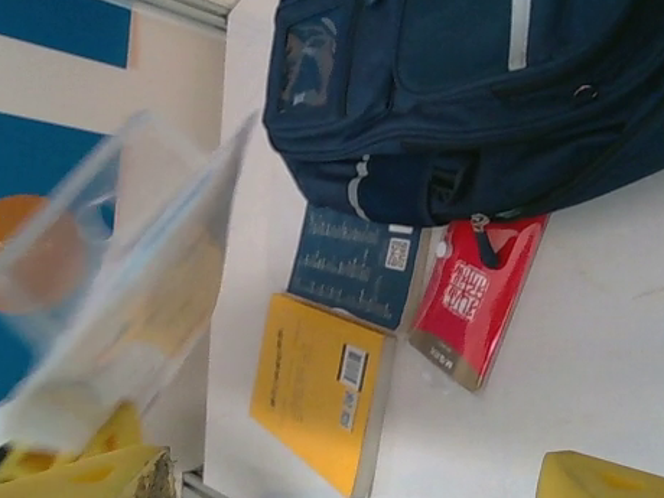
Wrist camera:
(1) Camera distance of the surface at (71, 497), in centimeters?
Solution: 7.2 centimeters
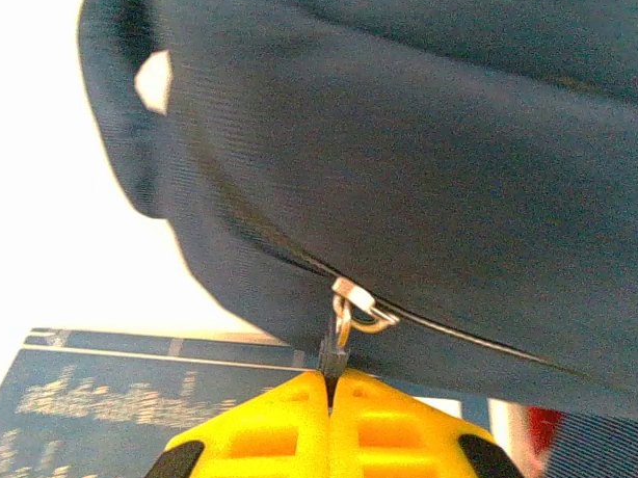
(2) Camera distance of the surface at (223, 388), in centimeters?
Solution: 15.0 centimeters
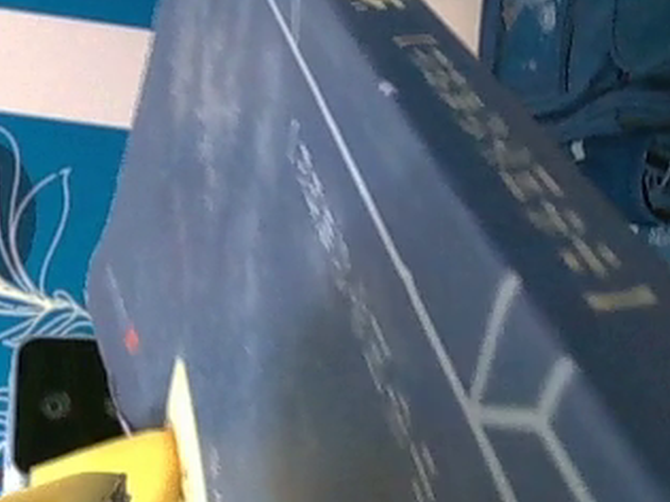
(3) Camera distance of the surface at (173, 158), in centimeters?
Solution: 15.5 centimeters
